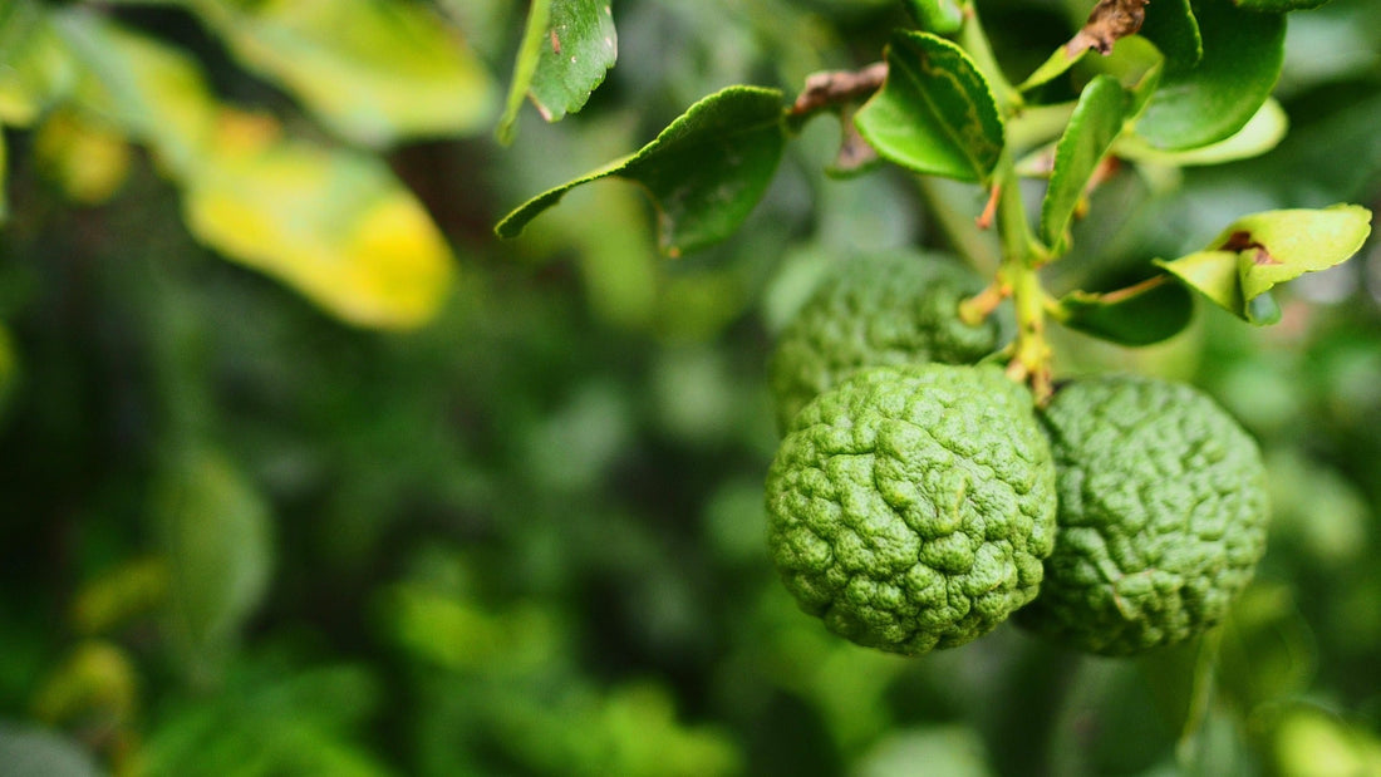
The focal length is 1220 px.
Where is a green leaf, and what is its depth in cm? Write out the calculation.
Pixel: (693, 170)
Endpoints: (500, 236), (785, 131)
Apparent size = √((785 - 500)² + (236 - 131)²) = 304 px
Physical size ≈ 5.6 cm
Distance = focal length × physical size / apparent size = 1220 × 5.6 / 304 = 22.5 cm
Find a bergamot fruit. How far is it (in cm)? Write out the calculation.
Pixel: (913, 505)
Endpoints: (805, 610), (1030, 392)
Apparent size = √((1030 - 805)² + (610 - 392)²) = 313 px
Physical size ≈ 5.1 cm
Distance = focal length × physical size / apparent size = 1220 × 5.1 / 313 = 19.9 cm
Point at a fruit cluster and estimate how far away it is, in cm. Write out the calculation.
Pixel: (994, 483)
Endpoints: (779, 408), (1252, 570)
Apparent size = √((1252 - 779)² + (570 - 408)²) = 500 px
Physical size ≈ 8.8 cm
Distance = focal length × physical size / apparent size = 1220 × 8.8 / 500 = 21.5 cm
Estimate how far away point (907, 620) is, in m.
0.197
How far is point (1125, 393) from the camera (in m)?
0.228
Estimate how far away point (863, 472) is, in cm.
19.8
